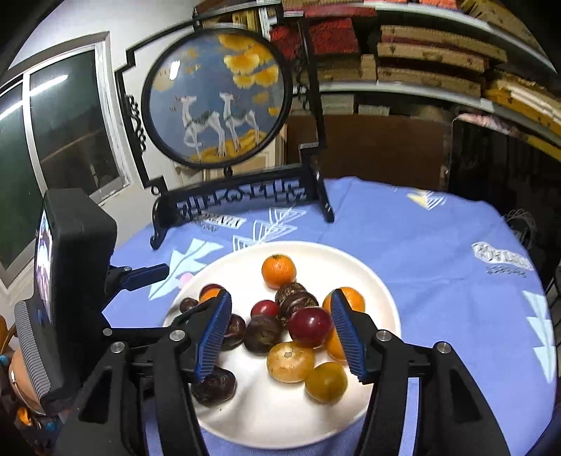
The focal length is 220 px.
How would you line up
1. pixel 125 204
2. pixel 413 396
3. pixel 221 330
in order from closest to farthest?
pixel 221 330
pixel 413 396
pixel 125 204

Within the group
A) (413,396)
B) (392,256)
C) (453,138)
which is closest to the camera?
(413,396)

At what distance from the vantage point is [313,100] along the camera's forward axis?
34.1cm

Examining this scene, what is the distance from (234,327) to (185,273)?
0.539 ft

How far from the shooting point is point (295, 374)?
15.7cm

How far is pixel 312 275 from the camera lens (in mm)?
278

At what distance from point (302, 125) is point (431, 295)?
1059mm

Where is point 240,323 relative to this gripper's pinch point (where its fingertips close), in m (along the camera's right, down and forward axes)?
(-0.045, 0.054, 0.087)

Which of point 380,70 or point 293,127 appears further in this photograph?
point 293,127

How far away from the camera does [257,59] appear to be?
288 mm

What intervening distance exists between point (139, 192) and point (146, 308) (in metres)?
1.163

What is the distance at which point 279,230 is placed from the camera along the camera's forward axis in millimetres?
403

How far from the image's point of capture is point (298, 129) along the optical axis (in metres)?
1.057

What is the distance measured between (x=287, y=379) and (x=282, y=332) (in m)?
0.050

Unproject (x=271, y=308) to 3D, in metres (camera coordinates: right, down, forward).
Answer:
(-0.011, 0.074, 0.222)

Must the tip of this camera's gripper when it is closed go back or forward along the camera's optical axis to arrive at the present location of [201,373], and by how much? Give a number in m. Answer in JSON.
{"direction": "back", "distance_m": 0.067}

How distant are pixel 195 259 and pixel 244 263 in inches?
4.65

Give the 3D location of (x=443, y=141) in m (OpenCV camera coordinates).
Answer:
(0.738, -0.445, 0.704)

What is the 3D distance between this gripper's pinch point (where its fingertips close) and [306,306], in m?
0.086

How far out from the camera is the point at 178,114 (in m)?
0.338

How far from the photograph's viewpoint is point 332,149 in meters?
1.026

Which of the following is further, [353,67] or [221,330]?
[353,67]

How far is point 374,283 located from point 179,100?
1.478ft

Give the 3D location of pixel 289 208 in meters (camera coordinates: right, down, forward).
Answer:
(0.017, -0.067, 0.469)

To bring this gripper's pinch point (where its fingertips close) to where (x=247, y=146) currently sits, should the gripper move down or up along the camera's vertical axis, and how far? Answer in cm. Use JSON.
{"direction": "up", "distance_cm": 21.5}

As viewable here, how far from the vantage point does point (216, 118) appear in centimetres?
35.1
